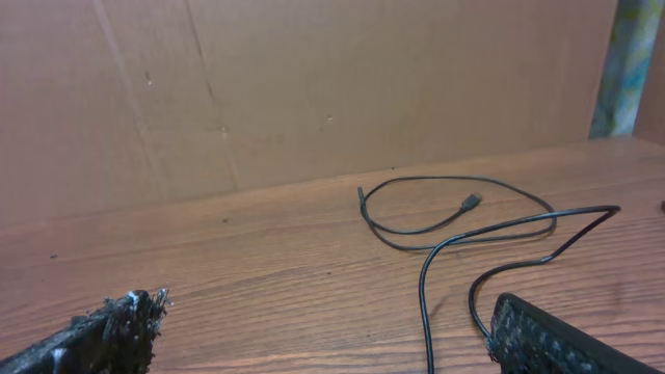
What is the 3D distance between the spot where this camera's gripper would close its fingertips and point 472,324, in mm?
253

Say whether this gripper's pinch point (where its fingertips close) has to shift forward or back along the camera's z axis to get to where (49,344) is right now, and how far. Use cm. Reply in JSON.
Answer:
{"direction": "back", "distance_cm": 3.3}

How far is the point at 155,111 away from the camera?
58.2 centimetres

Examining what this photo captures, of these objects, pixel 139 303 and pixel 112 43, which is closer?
pixel 139 303

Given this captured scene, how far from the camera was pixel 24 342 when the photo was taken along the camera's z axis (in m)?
0.363

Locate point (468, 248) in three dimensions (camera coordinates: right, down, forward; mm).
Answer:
(160, 73, 388)

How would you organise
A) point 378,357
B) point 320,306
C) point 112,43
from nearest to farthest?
point 378,357
point 320,306
point 112,43

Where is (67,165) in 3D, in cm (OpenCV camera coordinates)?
(-48.7, -3.6, 61.9)

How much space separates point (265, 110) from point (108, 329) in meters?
0.540

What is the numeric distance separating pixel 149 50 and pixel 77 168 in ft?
0.887

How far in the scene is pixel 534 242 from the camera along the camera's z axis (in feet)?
1.244

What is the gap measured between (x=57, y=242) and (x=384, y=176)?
0.572 m

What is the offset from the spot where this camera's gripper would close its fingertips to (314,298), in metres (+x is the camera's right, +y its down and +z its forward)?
(-0.016, 0.084, 0.260)

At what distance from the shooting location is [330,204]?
53.7cm

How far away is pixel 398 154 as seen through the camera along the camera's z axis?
618mm

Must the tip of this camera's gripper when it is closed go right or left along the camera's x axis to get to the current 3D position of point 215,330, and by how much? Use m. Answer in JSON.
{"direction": "left", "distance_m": 0.114}

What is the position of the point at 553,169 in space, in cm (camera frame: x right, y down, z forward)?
(35.0, -2.4, 52.3)

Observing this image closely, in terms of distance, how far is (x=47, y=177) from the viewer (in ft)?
2.060

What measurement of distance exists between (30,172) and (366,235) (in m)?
0.638

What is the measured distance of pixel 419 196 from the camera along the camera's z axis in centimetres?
51.4

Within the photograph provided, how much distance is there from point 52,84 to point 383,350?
65.8 cm

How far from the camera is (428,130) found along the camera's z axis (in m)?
0.600

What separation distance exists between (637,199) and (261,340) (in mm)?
480

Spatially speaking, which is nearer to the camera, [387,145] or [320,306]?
[320,306]

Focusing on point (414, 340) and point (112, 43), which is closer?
point (414, 340)

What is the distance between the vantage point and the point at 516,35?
0.537 meters

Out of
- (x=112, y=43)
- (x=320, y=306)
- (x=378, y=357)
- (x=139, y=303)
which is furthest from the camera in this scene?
(x=112, y=43)
